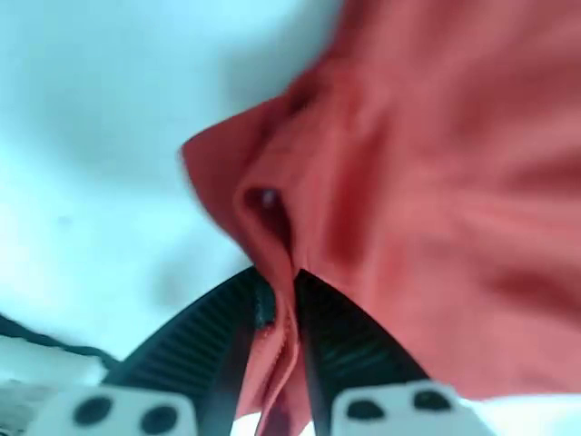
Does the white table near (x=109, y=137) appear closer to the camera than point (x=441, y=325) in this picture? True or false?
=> True.
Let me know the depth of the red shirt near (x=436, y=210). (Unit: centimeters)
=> 13.7 centimeters.
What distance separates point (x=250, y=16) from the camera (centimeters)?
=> 11.1 centimeters.
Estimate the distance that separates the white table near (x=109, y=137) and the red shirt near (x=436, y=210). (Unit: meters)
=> 0.108 meters.
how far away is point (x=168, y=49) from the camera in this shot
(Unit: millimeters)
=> 116 millimeters.
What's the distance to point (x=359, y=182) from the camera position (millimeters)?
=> 131 millimeters.
